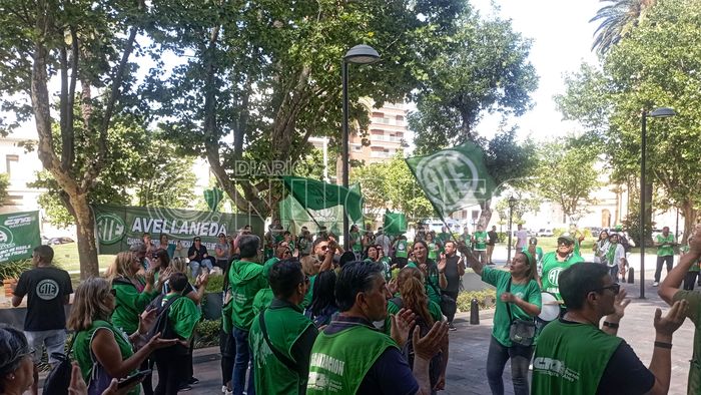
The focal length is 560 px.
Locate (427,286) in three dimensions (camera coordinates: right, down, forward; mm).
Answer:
(831, 961, 6035)

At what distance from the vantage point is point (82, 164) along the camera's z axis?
45.9ft

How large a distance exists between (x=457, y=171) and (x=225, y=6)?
8692mm

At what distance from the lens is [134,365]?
3375mm

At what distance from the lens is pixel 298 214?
64.8 feet

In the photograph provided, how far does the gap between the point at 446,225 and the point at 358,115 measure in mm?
14159

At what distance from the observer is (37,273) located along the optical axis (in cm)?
599

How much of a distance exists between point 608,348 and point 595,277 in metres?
0.36

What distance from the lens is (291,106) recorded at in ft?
55.2

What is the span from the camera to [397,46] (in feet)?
51.5

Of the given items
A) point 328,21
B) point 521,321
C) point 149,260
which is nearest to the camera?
point 521,321

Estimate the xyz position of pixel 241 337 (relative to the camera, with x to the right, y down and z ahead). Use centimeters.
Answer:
(-114, 146, 582)

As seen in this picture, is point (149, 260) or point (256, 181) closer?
point (149, 260)

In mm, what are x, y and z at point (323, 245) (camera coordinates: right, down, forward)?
(-313, 561, 6566)

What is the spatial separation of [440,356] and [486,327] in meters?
6.69

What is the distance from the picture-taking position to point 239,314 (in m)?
5.73

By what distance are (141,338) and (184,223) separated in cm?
1240

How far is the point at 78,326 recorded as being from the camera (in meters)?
3.39

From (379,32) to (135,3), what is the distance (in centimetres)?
641

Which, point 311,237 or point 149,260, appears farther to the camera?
point 311,237

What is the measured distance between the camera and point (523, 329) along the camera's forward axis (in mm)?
5160

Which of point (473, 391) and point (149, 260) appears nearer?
point (473, 391)

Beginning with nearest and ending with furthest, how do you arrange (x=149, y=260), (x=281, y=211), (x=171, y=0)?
1. (x=149, y=260)
2. (x=171, y=0)
3. (x=281, y=211)
